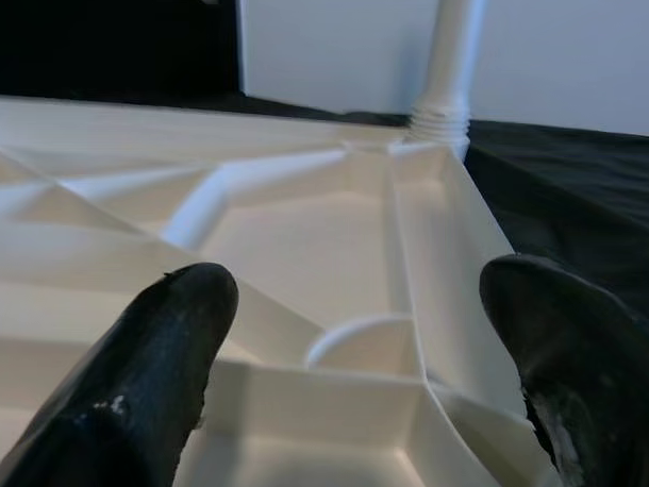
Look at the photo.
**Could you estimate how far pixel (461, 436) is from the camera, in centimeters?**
I'd estimate 12.7 cm.

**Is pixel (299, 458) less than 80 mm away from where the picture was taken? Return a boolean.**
false

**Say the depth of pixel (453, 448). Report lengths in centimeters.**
It's 11.9 cm away.

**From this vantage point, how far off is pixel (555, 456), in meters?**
It's about 0.078 m away.

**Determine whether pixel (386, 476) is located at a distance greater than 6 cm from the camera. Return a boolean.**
true

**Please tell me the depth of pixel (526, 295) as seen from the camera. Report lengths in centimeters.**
Depth: 8.2 cm.

